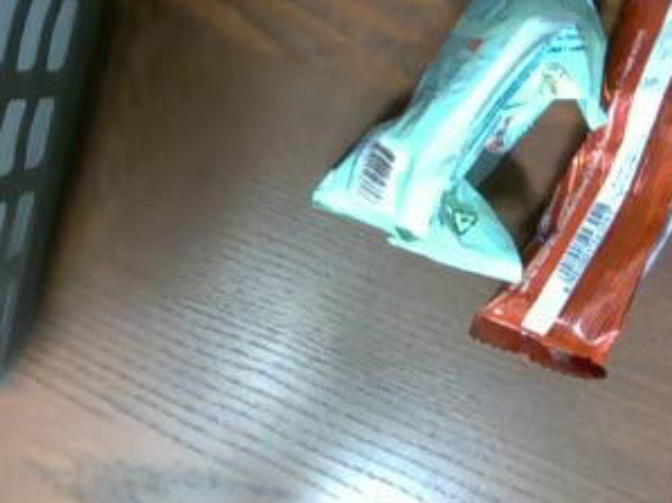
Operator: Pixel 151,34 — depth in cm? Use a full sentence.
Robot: As far as I can tell, pixel 151,34 is 30.0 cm from the camera.
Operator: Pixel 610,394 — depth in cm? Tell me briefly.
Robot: Looking through the camera, pixel 610,394 is about 30.1 cm away.
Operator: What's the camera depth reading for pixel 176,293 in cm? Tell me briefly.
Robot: The camera depth at pixel 176,293 is 32.0 cm.
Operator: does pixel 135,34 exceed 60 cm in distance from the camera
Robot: no
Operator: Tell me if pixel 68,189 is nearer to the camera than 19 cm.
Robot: no
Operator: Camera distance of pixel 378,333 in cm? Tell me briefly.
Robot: Pixel 378,333 lies at roughly 31.0 cm from the camera.
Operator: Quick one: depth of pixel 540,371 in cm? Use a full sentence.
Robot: Seen from the camera, pixel 540,371 lies at a depth of 30.3 cm.
